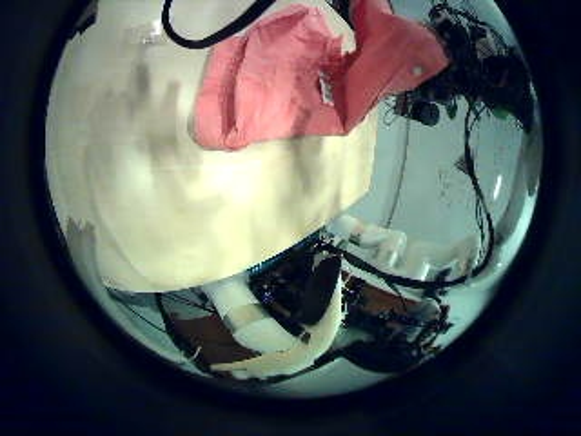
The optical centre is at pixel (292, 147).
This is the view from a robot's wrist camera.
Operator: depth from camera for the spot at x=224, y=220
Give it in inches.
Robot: Around 8.0in.
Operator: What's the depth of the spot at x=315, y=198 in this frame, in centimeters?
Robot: Around 36.7cm.
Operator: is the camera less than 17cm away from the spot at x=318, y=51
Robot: Nope.
